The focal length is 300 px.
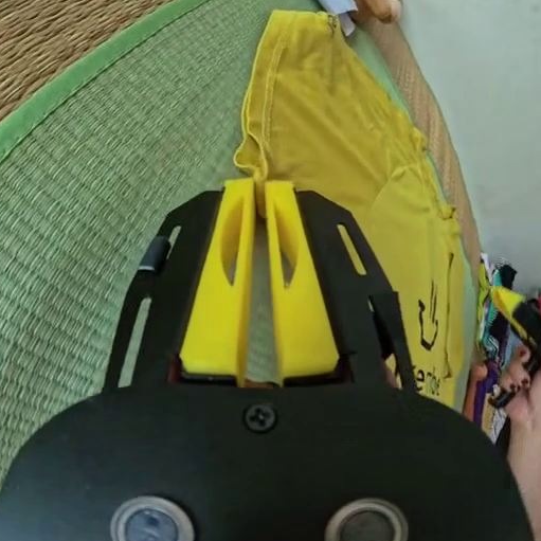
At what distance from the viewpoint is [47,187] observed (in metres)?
0.091

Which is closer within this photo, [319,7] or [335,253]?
[335,253]

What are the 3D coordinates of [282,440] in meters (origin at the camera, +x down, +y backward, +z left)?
(0.033, -0.053, -0.002)

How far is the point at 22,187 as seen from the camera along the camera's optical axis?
8.4 centimetres

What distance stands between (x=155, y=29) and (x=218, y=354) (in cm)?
15.9

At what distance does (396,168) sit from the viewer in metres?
0.327

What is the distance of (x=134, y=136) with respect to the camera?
11.5 cm

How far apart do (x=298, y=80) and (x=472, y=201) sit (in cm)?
84.8

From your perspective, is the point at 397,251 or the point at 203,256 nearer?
the point at 203,256

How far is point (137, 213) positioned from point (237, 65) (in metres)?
0.118

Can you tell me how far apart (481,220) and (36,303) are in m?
1.089

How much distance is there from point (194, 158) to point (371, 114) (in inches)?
9.25

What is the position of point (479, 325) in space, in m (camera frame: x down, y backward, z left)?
(0.211, -0.826, -0.654)

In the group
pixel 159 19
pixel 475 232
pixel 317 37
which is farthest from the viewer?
pixel 475 232

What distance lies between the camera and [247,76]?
0.163m

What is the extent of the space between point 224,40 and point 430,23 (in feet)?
1.838

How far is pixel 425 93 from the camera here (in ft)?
1.637

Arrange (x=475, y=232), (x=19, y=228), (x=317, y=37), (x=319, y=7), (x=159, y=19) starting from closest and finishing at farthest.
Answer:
(x=19, y=228)
(x=159, y=19)
(x=317, y=37)
(x=319, y=7)
(x=475, y=232)

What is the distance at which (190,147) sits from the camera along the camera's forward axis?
0.450 feet

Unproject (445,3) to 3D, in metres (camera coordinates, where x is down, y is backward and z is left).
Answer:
(-0.489, -0.361, -0.361)

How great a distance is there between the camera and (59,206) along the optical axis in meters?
0.096

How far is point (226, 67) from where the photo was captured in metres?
0.150

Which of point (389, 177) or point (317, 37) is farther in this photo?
point (389, 177)
